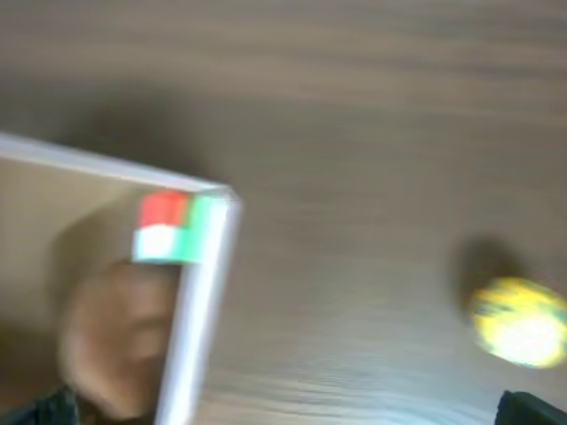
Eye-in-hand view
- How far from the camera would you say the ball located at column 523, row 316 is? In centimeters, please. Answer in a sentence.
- The ball located at column 523, row 316 sits 33.5 centimeters from the camera.
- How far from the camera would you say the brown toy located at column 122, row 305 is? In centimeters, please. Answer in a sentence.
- The brown toy located at column 122, row 305 sits 31.9 centimeters from the camera.
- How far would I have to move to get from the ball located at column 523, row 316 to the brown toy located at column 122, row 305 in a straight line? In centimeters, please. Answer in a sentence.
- The vector from the ball located at column 523, row 316 to the brown toy located at column 122, row 305 has a length of 29.6 centimeters.
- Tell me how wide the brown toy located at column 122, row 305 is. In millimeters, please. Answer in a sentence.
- The breadth of the brown toy located at column 122, row 305 is about 76 millimeters.
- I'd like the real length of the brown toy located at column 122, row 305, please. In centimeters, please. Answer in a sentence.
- The longest side of the brown toy located at column 122, row 305 is approximately 10.7 centimeters.
